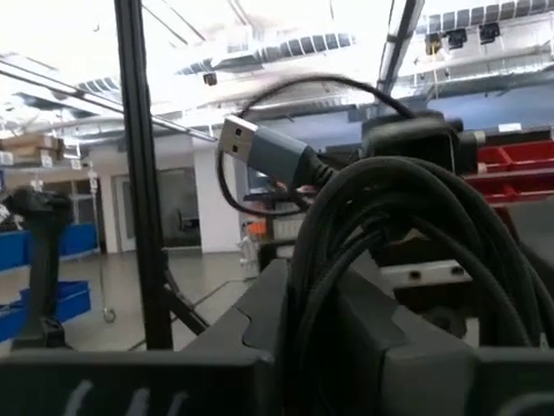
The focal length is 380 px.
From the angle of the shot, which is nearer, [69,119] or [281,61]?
[281,61]

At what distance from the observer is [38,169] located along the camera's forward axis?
3719 millimetres

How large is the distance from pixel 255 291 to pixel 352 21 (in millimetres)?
4449

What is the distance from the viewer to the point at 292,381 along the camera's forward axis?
84 millimetres

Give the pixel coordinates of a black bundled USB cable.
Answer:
[457,245]

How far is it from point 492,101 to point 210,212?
4.07m

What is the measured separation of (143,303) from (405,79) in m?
4.73

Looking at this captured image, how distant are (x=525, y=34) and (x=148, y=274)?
513.4 cm

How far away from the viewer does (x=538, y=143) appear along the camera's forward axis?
12.376 ft

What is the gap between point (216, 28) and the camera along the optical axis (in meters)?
3.99

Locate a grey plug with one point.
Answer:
[261,150]

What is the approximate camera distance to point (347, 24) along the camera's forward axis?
4036 millimetres

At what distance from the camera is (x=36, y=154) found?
359.9 centimetres

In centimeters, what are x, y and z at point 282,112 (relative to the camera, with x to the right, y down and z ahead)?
(6.4, -132.9, 522.3)

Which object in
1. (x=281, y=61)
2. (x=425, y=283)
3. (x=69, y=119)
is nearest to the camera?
(x=425, y=283)

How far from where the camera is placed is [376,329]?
6.5 centimetres

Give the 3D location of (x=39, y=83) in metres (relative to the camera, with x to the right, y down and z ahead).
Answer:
(-2.787, -1.456, 4.231)

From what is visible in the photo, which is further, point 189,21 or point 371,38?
point 371,38

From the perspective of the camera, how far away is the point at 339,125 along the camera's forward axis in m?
5.08
